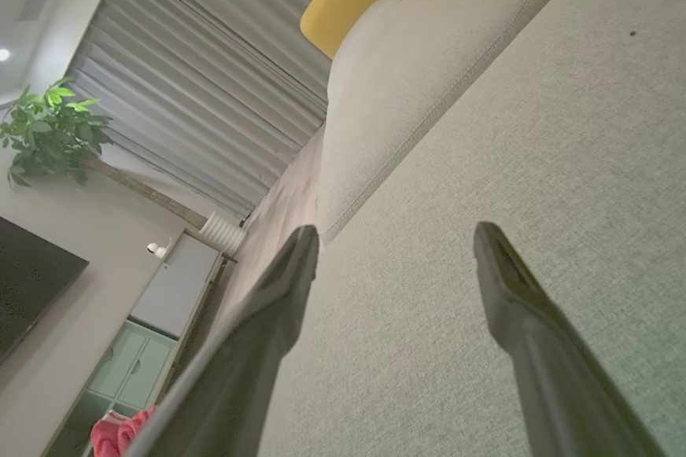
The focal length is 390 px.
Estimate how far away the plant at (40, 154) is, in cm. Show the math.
Actual size ≈ 78.0 cm
Opposite edges: (21, 186), (77, 98)
Apparent size = sqrt((77 - 21)^2 + (186 - 98)^2) = 104 px
Depth = focal length * actual size / apparent size = 390 * 78.0 / 104 = 292.5 cm
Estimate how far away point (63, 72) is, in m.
3.369
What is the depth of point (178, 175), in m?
3.997
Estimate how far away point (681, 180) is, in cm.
16.6
